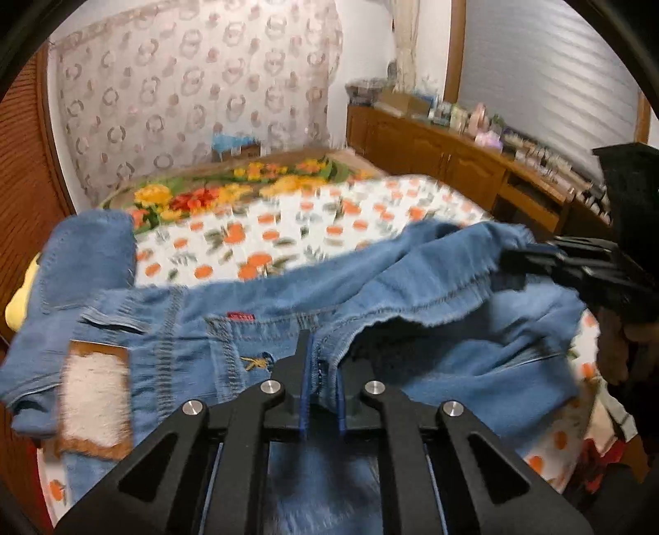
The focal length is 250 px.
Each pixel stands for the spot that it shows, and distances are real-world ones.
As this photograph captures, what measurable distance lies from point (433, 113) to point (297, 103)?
1012mm

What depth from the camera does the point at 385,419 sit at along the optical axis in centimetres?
6.1

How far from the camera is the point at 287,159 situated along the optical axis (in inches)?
48.61

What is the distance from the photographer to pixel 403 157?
1.515 meters

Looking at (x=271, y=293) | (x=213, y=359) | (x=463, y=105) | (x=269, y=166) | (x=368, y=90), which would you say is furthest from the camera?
(x=368, y=90)

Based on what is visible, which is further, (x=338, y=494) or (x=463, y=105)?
(x=463, y=105)

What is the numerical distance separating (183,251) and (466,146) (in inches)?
54.57

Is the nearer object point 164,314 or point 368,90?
point 164,314

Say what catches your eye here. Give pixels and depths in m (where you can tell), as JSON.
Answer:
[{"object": "small red tag", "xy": [239, 316], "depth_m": 0.172}, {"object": "patterned lace curtain", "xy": [185, 91]}, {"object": "wooden sideboard", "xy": [452, 157], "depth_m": 1.174}, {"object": "blue denim pants", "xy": [411, 288]}, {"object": "closed blind", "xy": [547, 66]}]

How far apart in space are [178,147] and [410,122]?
1.602 metres

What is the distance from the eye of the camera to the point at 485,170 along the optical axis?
1.020 metres

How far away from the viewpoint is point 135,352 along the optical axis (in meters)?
0.116

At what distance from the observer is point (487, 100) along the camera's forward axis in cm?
113.1

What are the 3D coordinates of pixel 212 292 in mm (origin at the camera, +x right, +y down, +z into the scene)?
(-86, 13, 186)

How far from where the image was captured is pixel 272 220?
0.312 meters

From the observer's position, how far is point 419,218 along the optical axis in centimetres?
33.8

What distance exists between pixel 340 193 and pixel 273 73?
1.737 metres

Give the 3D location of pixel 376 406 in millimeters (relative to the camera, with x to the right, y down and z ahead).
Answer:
(16, 40, 69)
